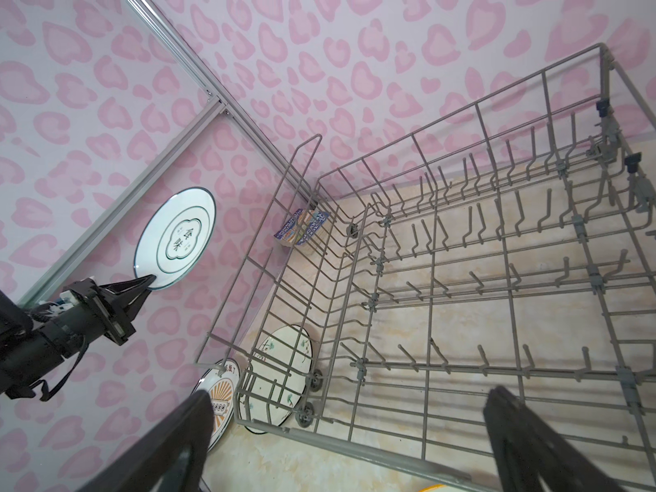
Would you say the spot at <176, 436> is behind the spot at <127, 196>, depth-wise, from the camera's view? No
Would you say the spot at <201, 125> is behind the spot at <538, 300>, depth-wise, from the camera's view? Yes
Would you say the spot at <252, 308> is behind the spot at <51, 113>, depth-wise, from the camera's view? Yes
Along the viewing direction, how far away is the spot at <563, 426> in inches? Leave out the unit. 10.7
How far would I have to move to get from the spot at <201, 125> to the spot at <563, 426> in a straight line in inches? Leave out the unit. 34.4
